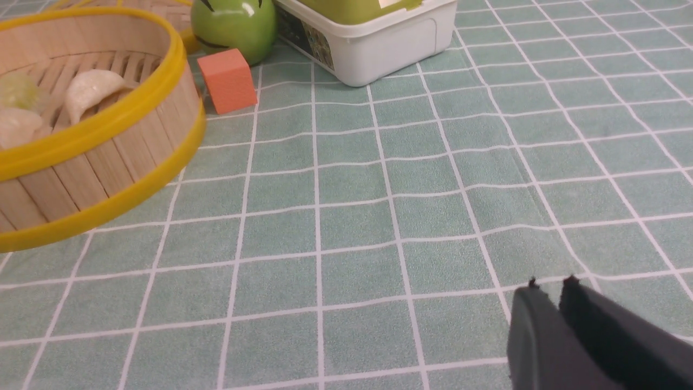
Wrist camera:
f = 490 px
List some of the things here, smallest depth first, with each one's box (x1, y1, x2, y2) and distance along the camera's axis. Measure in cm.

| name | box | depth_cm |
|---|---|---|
| yellow bamboo steamer basket | [0, 6, 206, 252] | 29.6 |
| white dumpling | [0, 108, 44, 150] | 33.4 |
| white dumpling | [64, 69, 127, 125] | 35.9 |
| orange block | [198, 49, 258, 114] | 39.0 |
| white plastic container | [275, 0, 457, 87] | 39.2 |
| green apple | [191, 0, 277, 66] | 42.4 |

